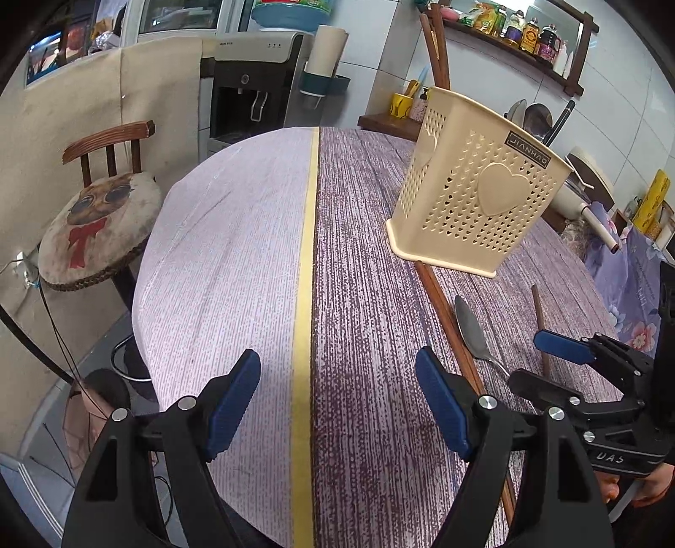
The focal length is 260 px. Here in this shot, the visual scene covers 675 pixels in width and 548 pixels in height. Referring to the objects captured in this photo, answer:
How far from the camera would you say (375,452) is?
11.9cm

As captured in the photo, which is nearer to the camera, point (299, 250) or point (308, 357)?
point (308, 357)

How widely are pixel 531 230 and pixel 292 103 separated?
0.712 meters

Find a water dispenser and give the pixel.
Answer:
(256,79)

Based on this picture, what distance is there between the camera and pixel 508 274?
0.270 metres

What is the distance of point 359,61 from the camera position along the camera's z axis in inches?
25.11

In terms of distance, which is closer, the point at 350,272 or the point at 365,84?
the point at 350,272

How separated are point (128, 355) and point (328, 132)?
87.9cm

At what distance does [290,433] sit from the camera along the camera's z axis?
0.388 ft

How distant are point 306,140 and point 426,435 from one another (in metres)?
0.454

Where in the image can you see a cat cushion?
(97, 218)

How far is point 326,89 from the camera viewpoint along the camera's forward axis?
598 mm

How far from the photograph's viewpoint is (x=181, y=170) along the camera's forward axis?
74.2cm

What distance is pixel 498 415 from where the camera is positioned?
63 millimetres

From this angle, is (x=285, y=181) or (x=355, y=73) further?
(x=355, y=73)

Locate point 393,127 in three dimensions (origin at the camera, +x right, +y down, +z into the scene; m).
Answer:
(0.176, -0.496, 0.705)

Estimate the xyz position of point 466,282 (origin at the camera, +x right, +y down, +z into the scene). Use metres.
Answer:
(0.127, -0.001, 0.236)

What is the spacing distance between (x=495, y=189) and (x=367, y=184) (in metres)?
0.185

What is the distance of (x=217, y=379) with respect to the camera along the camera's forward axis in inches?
3.38
